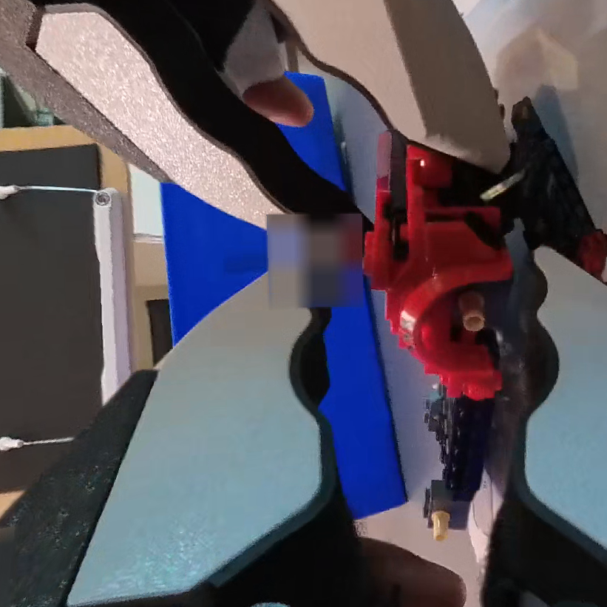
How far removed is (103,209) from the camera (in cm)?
54.1

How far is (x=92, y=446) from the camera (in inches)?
3.43

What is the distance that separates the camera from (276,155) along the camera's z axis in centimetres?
14.3

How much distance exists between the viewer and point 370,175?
1.065ft
